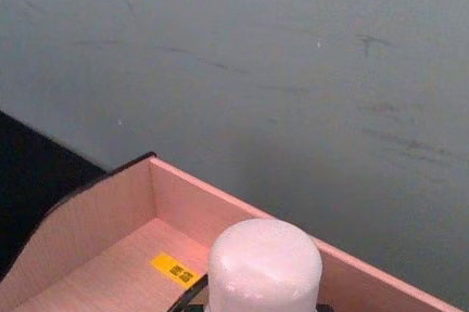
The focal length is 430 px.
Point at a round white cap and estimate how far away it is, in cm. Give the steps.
Location: (264, 272)
Edge pixels: (210, 283), (318, 283)
Size in the image = 318 - 210 = 108 px
Real size ≈ 3.1 cm
Distance from the camera = focal length · real size / size in the image = 430 · 3.1 / 108 = 12.3 cm
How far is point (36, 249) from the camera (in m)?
0.259
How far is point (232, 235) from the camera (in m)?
0.130
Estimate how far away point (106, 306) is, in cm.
26.5
